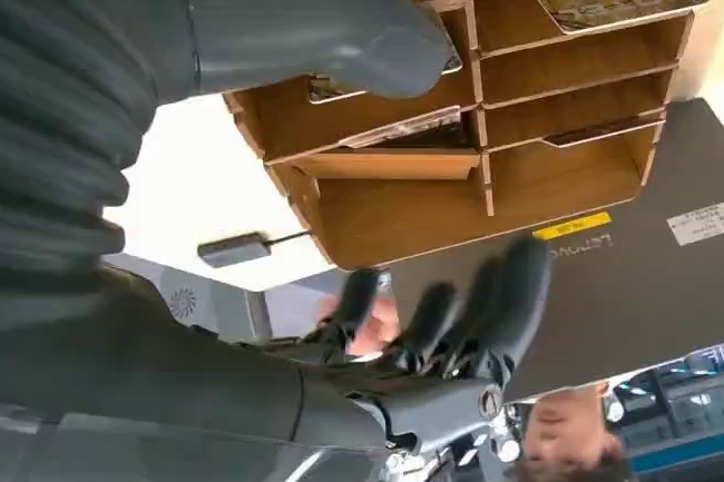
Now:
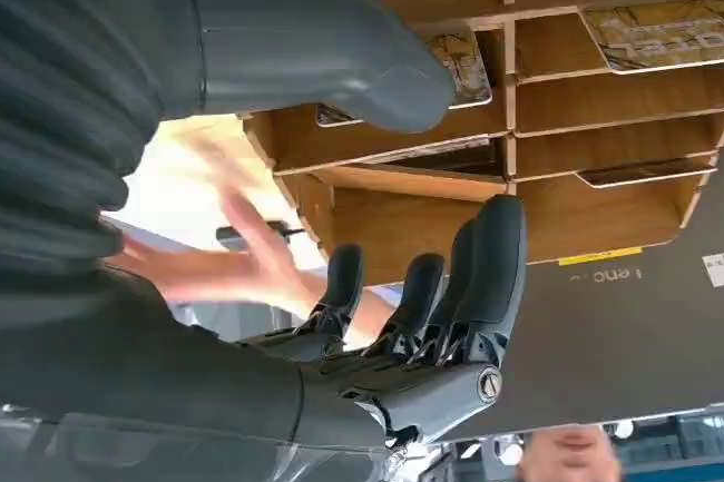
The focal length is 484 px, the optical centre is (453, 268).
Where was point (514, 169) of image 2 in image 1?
[485, 140]
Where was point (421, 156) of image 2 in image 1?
[398, 137]
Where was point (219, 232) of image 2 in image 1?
[201, 248]
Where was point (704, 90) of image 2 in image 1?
[645, 52]
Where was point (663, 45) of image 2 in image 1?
[604, 7]
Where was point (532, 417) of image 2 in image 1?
[527, 387]
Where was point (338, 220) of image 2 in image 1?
[325, 211]
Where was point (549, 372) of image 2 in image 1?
[537, 342]
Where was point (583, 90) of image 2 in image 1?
[539, 62]
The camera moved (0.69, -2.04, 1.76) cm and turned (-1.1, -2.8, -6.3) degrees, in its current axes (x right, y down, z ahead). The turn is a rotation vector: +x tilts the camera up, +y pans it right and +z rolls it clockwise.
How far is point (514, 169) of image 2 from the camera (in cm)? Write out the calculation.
Match in image 1: (485, 140)
Lens distortion: small
With the camera's turn undone = (485, 140) rotated by (1.1, 2.8, 6.3) degrees = (524, 135)
Disparity in y = 135 − 169 = -34 px
Pixels from centre = 135 − 268 = -133 px
Depth = (focal length × move down − pixels from centre × move ahead) / disparity = (484 × (-2.04) − (-133) × 1.76) / (-34) = (-987.36 − (-234.08)) / (-34) = -753.28 / (-34) = 22.2 cm
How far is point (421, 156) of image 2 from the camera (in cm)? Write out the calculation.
Match in image 1: (398, 137)
Lens distortion: small
With the camera's turn undone = (398, 137) rotated by (1.1, 2.8, 6.3) degrees = (437, 124)
Disparity in y = 124 − 156 = -32 px
Pixels from centre = 124 − 268 = -144 px
Depth = (focal length × move down − pixels from centre × move ahead) / disparity = (484 × (-2.04) − (-144) × 1.76) / (-32) = (-987.36 − (-253.44)) / (-32) = -733.92 / (-32) = 22.9 cm
